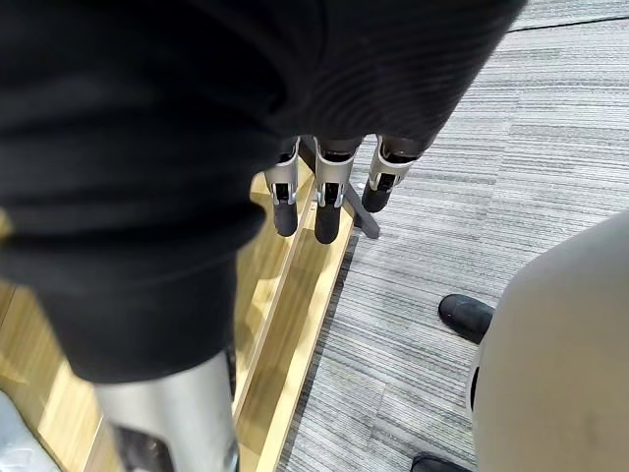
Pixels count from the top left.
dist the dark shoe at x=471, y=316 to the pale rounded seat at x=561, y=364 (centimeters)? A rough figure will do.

39 cm.

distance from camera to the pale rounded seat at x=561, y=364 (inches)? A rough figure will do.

5 in.

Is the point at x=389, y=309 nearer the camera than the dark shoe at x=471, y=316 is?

Nope.

